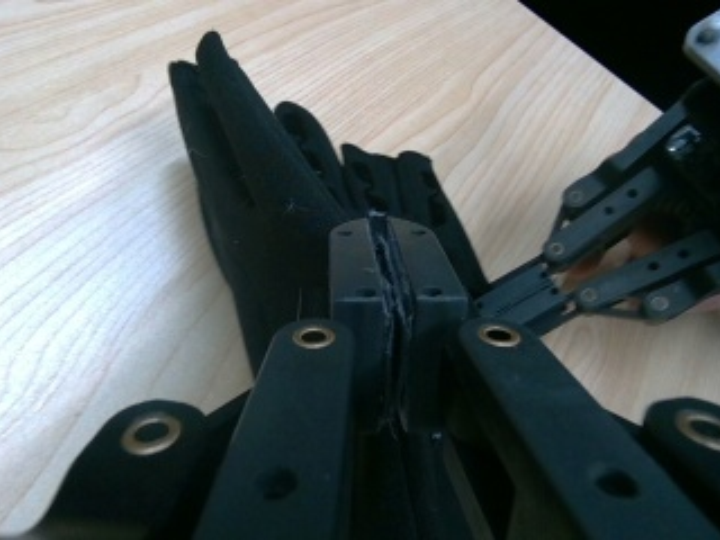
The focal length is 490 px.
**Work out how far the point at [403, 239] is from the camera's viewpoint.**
0.104m

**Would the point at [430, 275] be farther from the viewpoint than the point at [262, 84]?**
no

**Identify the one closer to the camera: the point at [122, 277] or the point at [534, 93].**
the point at [122, 277]

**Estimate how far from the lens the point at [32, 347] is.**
0.156m

